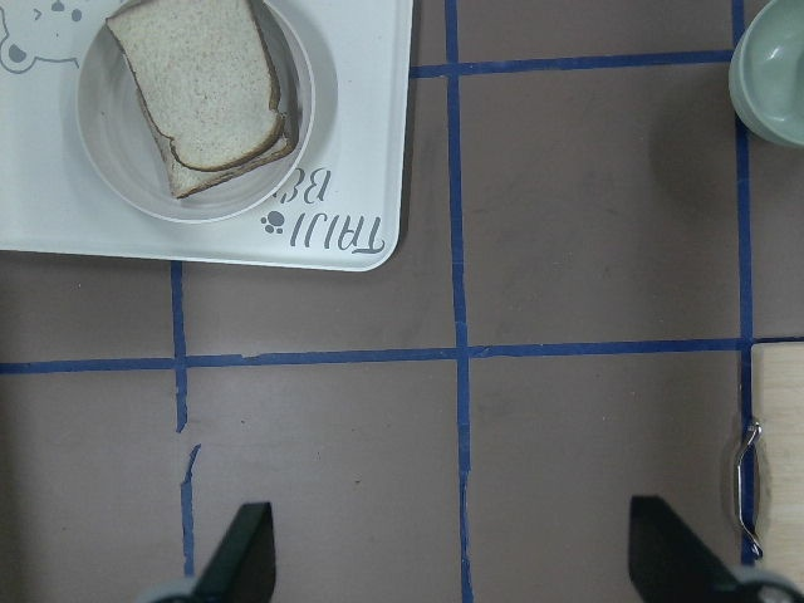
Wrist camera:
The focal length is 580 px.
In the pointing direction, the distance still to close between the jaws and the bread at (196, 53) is 31.5cm.
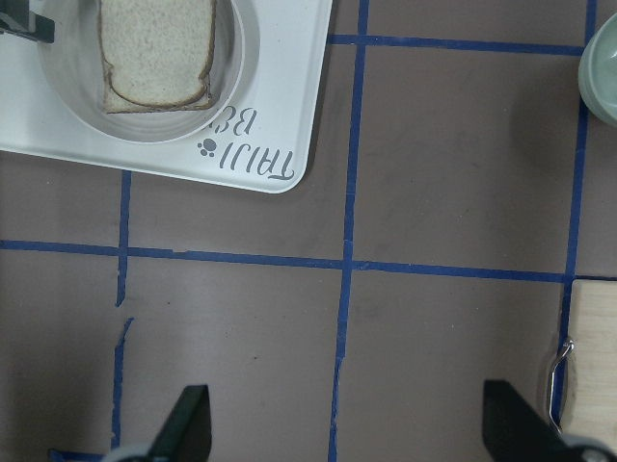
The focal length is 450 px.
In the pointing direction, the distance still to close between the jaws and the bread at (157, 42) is 29.8cm.
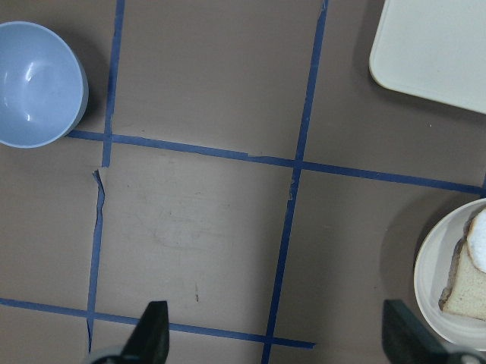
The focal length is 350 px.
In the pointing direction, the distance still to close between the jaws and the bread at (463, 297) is 27.2cm.
